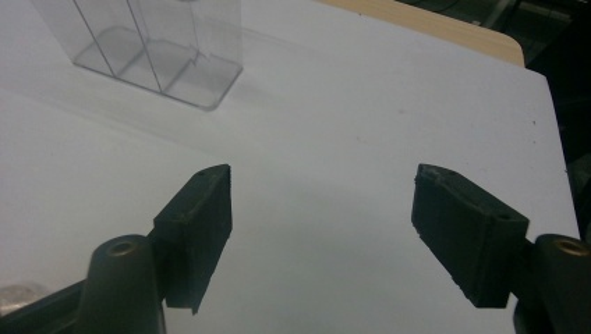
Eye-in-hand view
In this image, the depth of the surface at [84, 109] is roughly 223mm.
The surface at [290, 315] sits 164mm from the camera.
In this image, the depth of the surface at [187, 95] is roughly 231mm.
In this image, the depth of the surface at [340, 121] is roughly 242mm.
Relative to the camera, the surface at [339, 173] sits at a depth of 216mm.
